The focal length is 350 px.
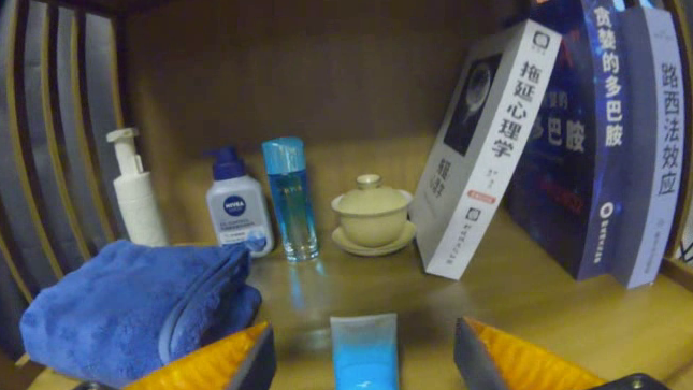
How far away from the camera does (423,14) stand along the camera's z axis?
14.33 inches

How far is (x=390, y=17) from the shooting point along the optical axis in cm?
36.5

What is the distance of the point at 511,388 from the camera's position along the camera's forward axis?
0.269 feet

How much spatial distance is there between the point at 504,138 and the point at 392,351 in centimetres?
18.8

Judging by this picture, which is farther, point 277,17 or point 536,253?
point 277,17

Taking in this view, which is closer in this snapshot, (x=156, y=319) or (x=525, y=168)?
(x=156, y=319)

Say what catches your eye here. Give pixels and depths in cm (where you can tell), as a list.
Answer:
- blue squeeze tube (365,375): 15.8 cm
- blue cap (227,167): 34.1 cm
- wooden countertop (530,299): 23.6 cm
- clear blue bottle (291,197)
- folded blue towel (140,307): 18.2 cm
- saucer (367,251): 33.7 cm

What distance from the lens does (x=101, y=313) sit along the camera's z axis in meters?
0.18

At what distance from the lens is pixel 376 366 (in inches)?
6.48

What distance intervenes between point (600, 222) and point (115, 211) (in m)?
0.47

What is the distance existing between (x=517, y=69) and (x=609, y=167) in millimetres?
109

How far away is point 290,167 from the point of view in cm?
32.3

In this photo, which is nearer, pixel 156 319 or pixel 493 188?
pixel 156 319

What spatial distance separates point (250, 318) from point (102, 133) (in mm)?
290

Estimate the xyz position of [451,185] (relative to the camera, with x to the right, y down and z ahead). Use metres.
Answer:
(0.091, -0.010, 0.294)

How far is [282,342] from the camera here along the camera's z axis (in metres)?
0.23

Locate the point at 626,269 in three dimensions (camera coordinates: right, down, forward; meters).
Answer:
(0.225, 0.069, 0.211)

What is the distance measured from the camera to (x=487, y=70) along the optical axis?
28.0 cm
